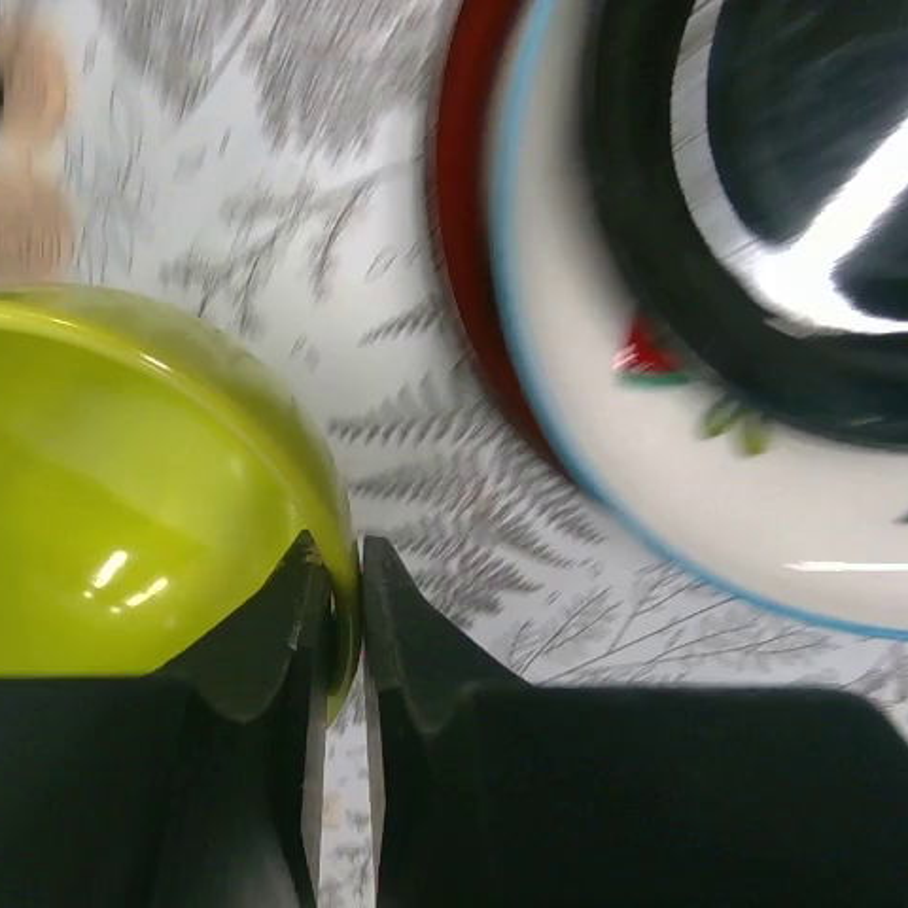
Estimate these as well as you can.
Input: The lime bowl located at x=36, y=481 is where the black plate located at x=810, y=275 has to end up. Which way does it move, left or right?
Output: Left
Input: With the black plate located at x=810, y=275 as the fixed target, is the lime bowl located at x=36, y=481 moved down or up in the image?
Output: Up
